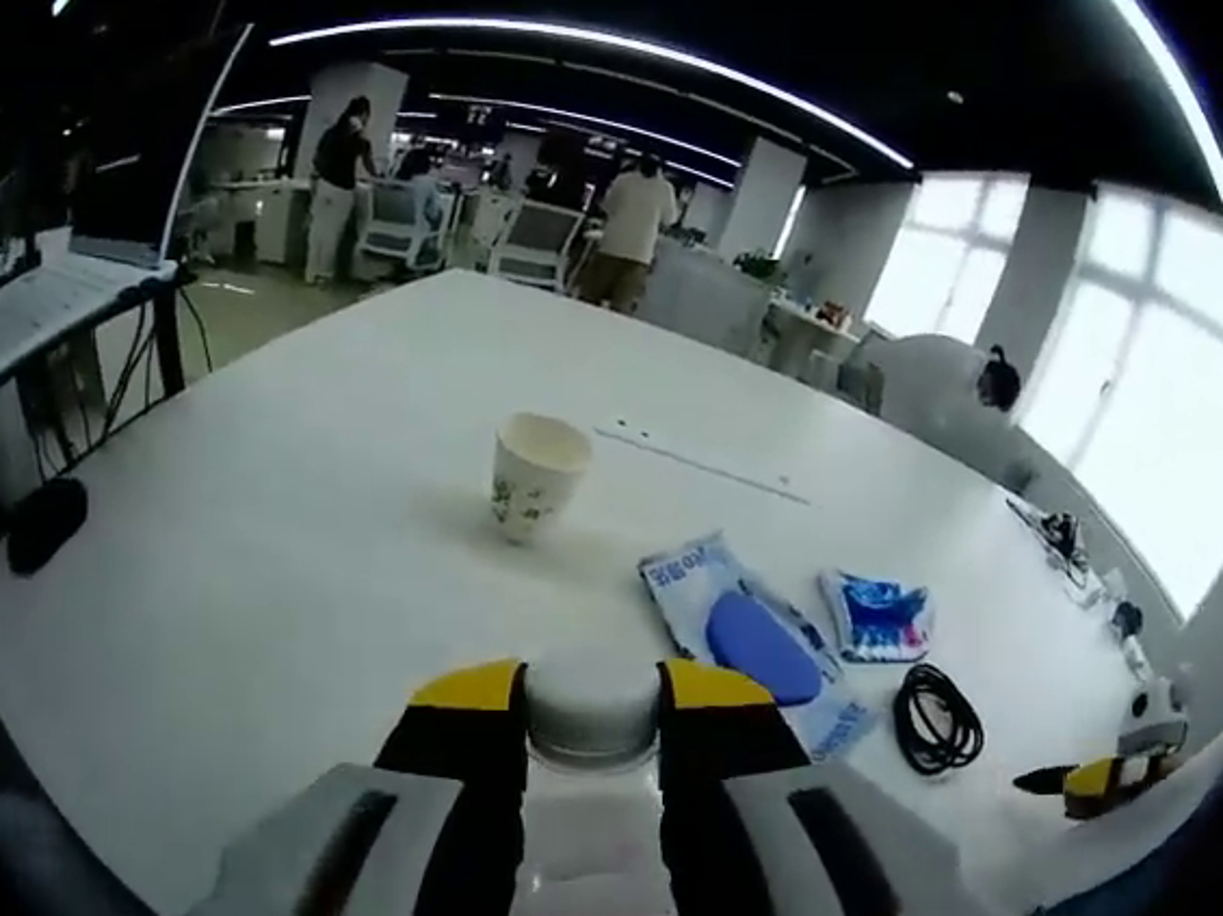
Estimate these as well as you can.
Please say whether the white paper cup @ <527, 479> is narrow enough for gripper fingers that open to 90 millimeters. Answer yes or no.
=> yes
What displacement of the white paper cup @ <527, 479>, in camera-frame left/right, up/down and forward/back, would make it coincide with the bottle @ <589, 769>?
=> right by 43 millimeters / down by 59 millimeters / back by 217 millimeters
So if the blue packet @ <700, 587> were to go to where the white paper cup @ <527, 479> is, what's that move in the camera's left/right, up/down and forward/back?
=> left by 127 millimeters / up by 85 millimeters / back by 32 millimeters
